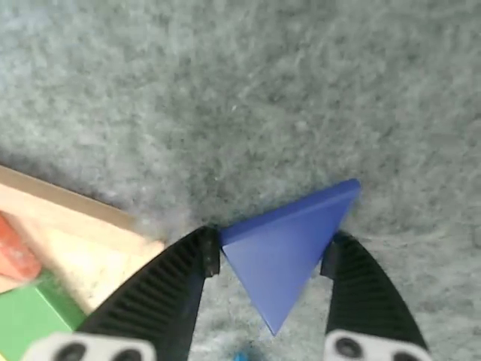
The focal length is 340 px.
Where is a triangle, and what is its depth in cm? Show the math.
Pixel: (289, 241)
Edge pixels: (248, 218), (319, 260)
Size in pixels = sqrt((319 - 248)**2 + (260 - 218)**2) = 82 px
Actual size ~ 2.9 cm
Distance from the camera = focal length * actual size / size in pixels = 340 * 2.9 / 82 = 12.0 cm
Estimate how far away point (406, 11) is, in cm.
9.3
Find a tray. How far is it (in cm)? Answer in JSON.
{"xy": [60, 196], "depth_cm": 11.4}
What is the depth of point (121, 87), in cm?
10.6
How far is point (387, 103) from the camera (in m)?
0.104
